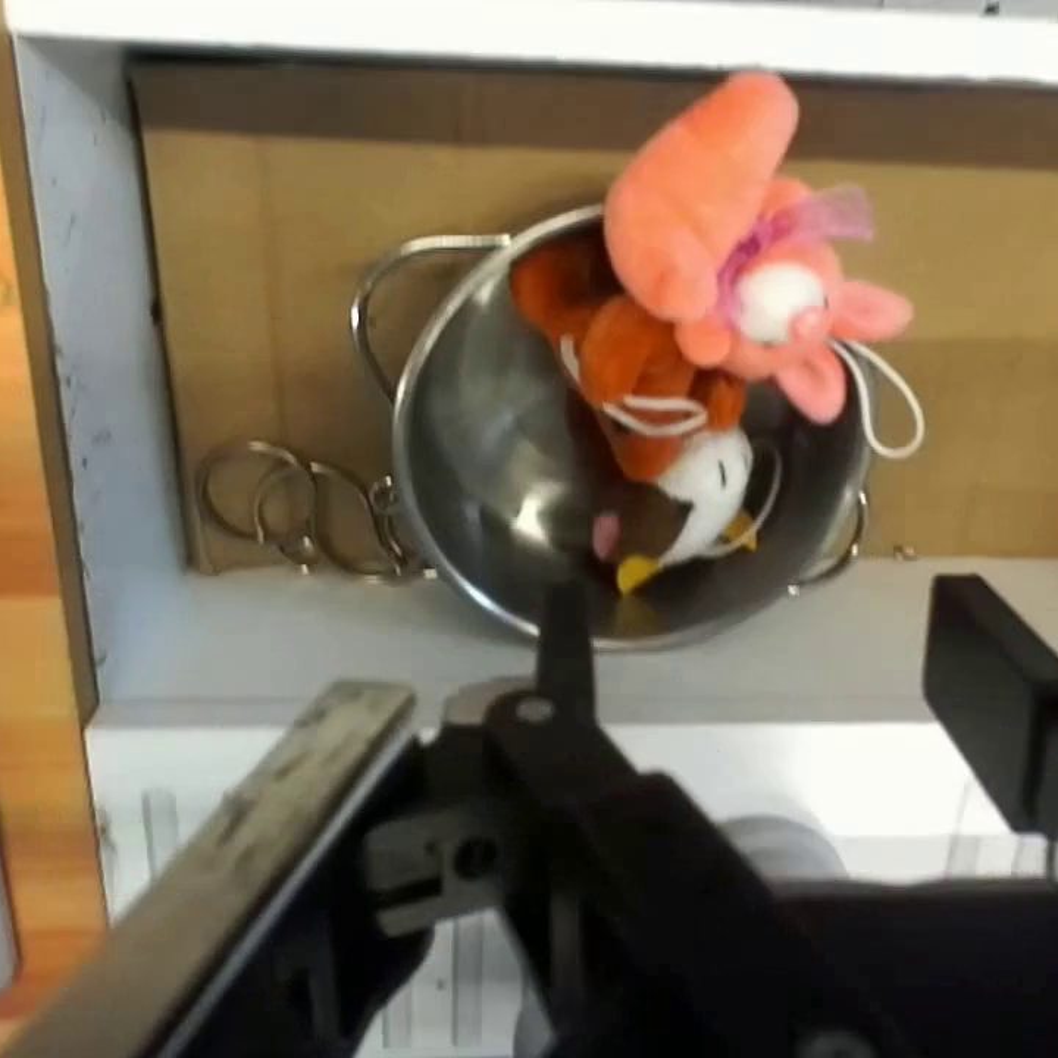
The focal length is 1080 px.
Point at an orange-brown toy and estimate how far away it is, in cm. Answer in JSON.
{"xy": [661, 398], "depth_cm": 27.1}
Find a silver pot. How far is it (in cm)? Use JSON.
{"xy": [491, 475], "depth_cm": 29.2}
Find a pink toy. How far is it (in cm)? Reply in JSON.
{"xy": [720, 229], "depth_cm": 23.8}
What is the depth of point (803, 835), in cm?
26.7
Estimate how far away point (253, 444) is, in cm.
31.0
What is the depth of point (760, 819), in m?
0.266
